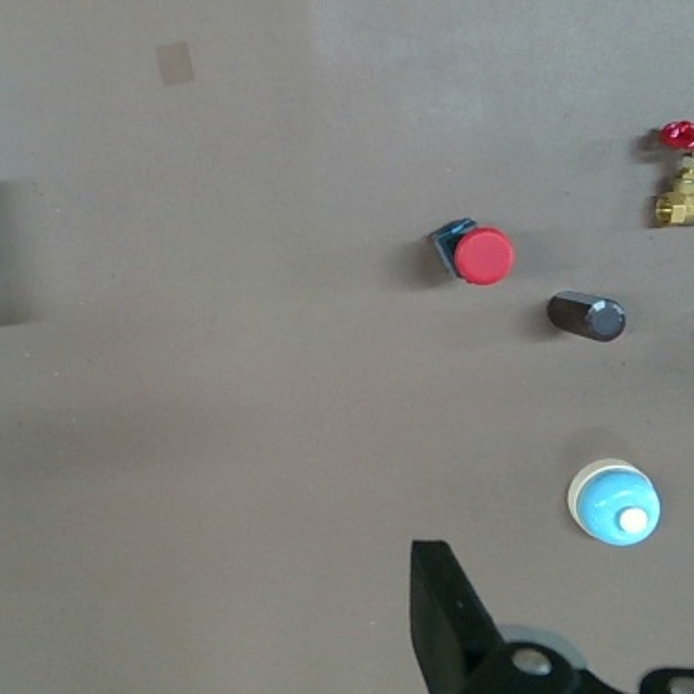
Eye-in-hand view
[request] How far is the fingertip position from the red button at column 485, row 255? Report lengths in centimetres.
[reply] ~37.2 centimetres
